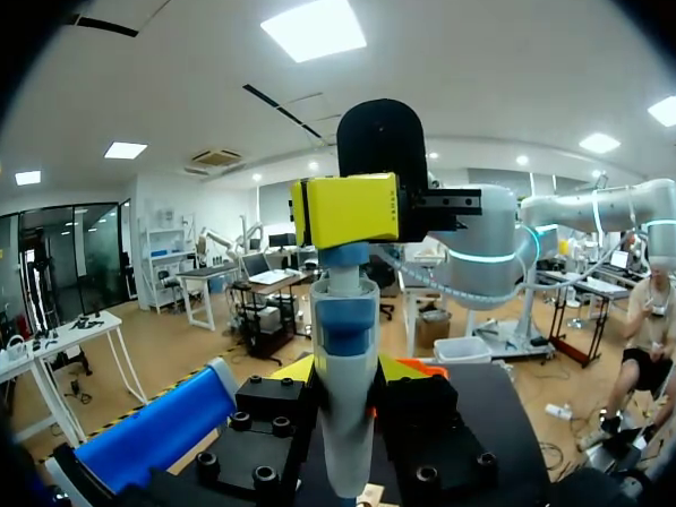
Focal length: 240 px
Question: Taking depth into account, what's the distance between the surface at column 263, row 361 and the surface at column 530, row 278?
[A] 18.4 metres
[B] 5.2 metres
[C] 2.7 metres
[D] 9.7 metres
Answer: [C]

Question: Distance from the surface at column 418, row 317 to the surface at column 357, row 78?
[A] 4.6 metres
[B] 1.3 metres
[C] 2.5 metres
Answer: [C]

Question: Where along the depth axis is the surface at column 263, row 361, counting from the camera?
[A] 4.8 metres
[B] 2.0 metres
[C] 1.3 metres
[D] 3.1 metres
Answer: [B]

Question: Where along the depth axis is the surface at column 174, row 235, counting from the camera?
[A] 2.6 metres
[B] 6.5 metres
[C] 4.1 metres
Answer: [C]

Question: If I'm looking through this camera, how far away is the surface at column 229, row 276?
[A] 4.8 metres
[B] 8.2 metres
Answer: [A]

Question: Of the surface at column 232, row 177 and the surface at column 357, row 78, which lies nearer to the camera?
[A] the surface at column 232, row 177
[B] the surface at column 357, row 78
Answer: [B]

